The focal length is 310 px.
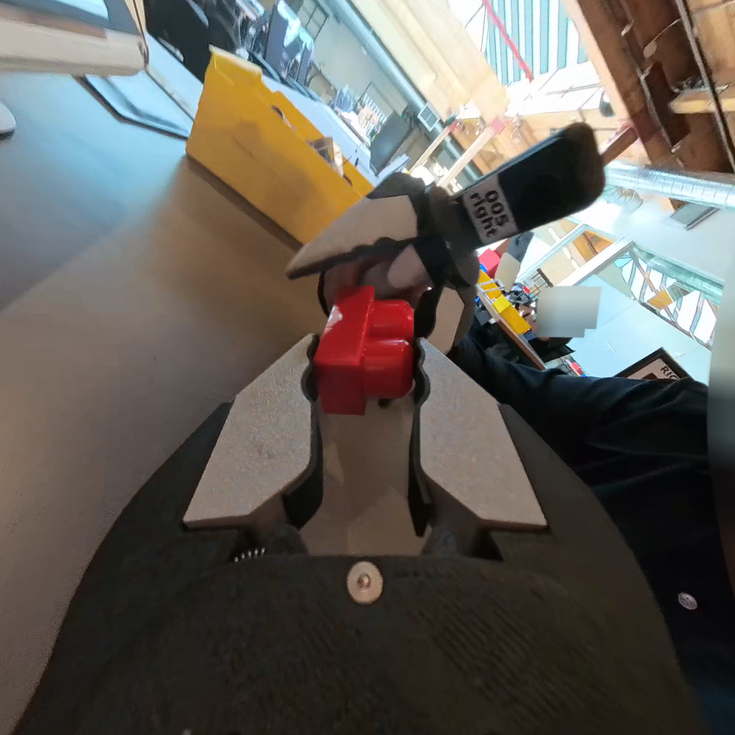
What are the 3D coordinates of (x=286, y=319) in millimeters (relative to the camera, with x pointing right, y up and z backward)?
(-76, 46, -291)

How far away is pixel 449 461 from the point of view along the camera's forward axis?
75 millimetres

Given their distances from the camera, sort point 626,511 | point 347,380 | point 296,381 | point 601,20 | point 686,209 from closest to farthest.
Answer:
point 296,381
point 347,380
point 626,511
point 601,20
point 686,209

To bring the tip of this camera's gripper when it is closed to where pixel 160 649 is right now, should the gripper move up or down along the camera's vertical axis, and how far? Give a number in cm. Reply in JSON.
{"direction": "down", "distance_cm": 5.4}

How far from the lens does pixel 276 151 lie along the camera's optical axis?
349mm

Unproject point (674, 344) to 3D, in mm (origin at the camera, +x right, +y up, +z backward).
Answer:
(3755, 278, -3769)

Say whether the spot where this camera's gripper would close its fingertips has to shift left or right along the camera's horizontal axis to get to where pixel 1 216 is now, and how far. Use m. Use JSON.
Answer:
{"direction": "left", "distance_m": 0.195}

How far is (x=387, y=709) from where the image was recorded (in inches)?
1.50

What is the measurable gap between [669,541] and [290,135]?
56.1 centimetres

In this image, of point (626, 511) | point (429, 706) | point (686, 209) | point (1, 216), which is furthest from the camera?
point (686, 209)

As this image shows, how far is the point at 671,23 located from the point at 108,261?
17.021 ft

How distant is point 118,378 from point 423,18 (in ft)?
24.277

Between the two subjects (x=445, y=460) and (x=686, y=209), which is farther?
(x=686, y=209)

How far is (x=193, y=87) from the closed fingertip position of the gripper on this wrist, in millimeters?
663

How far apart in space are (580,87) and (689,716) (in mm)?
6531

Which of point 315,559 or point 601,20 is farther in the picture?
point 601,20

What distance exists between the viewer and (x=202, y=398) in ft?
0.590

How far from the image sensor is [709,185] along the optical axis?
116.56 inches

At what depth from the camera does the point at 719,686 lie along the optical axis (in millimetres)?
226

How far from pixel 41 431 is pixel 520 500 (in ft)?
0.562

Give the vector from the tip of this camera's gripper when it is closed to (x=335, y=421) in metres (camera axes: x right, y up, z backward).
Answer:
(-0.026, -0.058, -0.097)

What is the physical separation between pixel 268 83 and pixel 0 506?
206.1cm

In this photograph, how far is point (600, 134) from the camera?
4.202m

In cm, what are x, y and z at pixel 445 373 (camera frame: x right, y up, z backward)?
(2.7, -0.2, -10.6)

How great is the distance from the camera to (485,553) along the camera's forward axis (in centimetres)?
6.2

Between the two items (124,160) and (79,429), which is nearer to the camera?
(79,429)

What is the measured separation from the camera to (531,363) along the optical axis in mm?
2374
